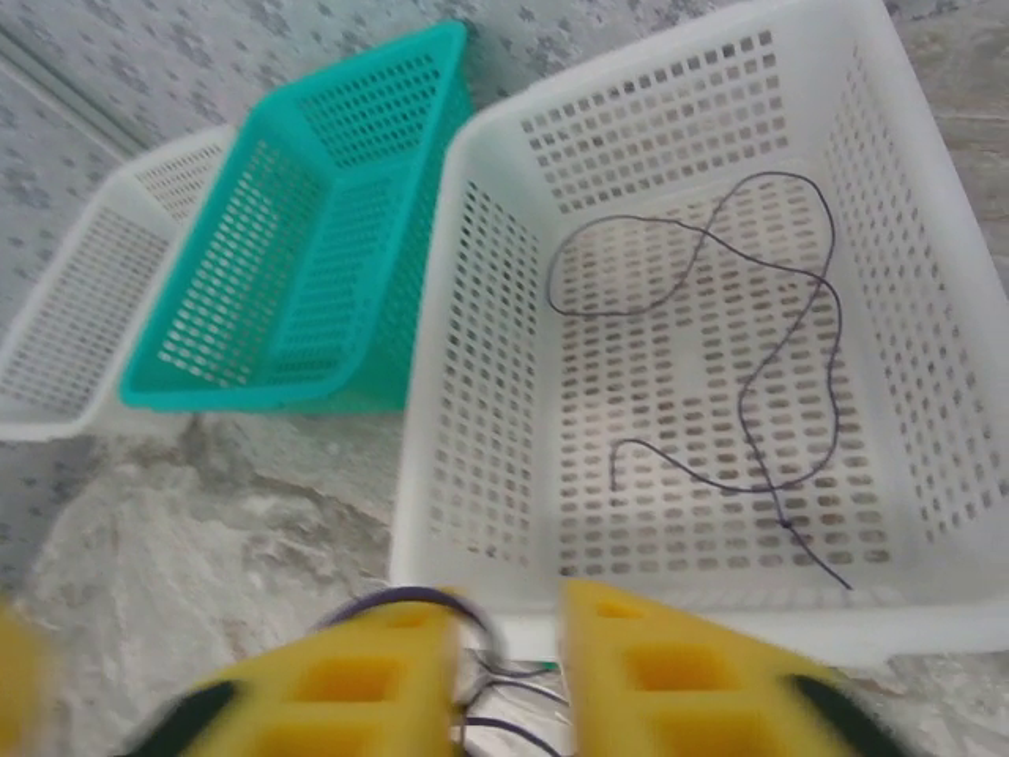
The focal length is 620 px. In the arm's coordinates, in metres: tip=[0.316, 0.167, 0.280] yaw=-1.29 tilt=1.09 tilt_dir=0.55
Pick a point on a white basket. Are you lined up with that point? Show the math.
White basket: pixel (800, 85)
Spot straight below the gripper: (764, 719)
Offset right in the picture ≈ 0.108 m
Offset up in the picture ≈ 0.328 m
Picture right, in the arm's axes = (cos(yaw), sin(yaw)) = (cos(-1.29), sin(-1.29)) = (0.277, -0.961)
Picture up, in the arm's axes = (-sin(yaw), cos(yaw)) = (0.961, 0.277)
Move = offset right · picture right + offset up · picture up = 0.108 · (0.277, -0.961) + 0.328 · (0.961, 0.277) = (0.345, -0.013) m
Goal = tip + move = (0.316, 0.167) + (0.345, -0.013) = (0.661, 0.154) m
Length of the move = √(0.345² + (-0.013)²) = 0.345 m
Lined up (within 0.02 m)? 0.345 ≥ 0.02, so no
